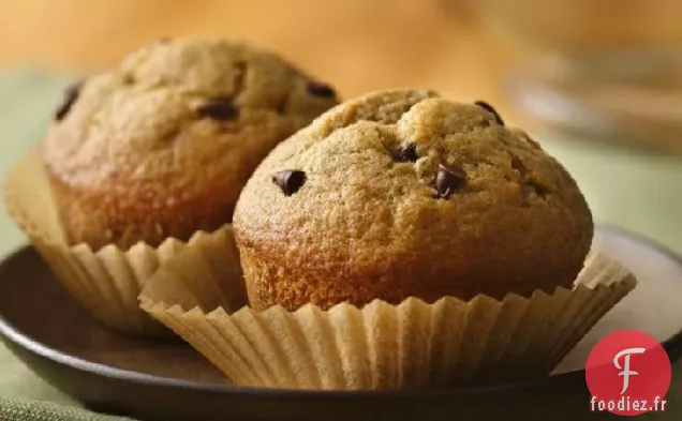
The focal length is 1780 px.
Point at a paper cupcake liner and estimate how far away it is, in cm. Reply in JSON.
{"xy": [389, 335], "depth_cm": 32.3}
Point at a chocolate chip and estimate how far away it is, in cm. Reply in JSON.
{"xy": [219, 109], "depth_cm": 39.3}
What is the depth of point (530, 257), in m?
0.33
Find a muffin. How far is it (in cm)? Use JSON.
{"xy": [398, 257], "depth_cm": 32.5}
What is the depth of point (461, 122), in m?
0.34
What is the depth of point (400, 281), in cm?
32.6
